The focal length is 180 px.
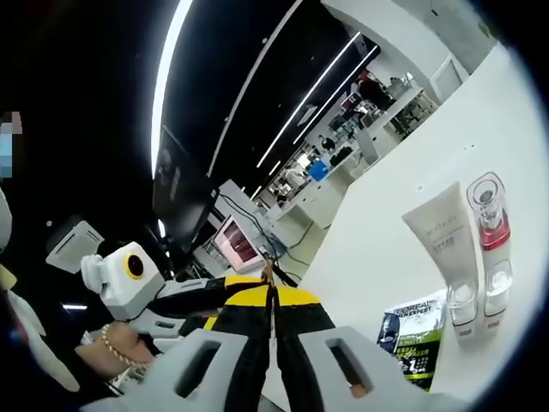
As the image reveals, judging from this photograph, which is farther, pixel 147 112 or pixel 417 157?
pixel 147 112

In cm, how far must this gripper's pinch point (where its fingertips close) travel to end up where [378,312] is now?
26.1

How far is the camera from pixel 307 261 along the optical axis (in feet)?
8.771

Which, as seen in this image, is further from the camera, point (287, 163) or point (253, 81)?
point (287, 163)

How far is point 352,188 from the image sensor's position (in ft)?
3.394

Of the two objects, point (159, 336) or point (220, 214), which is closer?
point (159, 336)

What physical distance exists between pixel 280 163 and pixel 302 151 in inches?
31.49

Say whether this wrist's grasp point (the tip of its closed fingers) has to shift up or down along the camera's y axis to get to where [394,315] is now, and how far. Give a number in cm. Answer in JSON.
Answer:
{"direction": "down", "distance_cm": 12.7}

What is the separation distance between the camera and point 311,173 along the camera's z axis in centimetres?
293.6

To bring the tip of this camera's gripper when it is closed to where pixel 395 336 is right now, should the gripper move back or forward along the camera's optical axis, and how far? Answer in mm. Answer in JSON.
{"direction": "forward", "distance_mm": 45}

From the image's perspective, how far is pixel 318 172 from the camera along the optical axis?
285.9 cm

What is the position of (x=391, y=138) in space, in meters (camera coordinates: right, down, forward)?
(1.485, -0.847, 1.790)

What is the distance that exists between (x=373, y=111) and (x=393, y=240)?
4512 millimetres

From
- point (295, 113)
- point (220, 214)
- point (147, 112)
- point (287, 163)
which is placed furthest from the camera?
point (287, 163)

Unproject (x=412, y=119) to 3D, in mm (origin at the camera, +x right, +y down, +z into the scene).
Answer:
(2473, -1537, 2217)

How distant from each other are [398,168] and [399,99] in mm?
2797

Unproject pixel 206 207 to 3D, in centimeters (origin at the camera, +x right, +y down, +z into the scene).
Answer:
(-23.4, 0.3, 61.5)

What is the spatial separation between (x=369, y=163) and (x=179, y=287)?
7.267ft

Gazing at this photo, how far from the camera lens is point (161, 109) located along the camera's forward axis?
1.392 meters

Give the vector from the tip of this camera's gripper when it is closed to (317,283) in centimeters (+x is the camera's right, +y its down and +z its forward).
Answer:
(13.4, 19.2, 40.6)

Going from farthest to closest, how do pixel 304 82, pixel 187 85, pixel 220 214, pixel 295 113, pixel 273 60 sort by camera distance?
pixel 295 113 > pixel 304 82 > pixel 273 60 > pixel 187 85 > pixel 220 214

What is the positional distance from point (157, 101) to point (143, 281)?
1.872m

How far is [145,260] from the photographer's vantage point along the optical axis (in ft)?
0.517

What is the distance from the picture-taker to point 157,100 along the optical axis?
1.278 meters

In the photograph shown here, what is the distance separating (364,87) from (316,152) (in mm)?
2627

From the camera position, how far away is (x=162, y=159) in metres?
0.645
